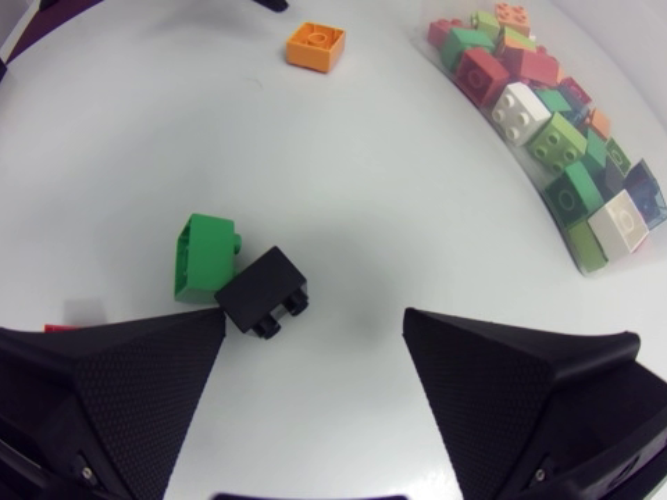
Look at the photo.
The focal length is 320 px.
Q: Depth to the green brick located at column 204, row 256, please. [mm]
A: 116 mm
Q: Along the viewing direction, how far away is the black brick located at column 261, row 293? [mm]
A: 115 mm
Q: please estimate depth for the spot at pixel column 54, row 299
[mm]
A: 133 mm
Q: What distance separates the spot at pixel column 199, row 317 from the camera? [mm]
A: 94 mm
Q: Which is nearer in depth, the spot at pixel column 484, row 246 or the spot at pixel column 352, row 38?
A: the spot at pixel column 484, row 246
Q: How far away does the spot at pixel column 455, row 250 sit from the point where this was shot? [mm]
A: 160 mm
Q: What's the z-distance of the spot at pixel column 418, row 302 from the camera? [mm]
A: 150 mm
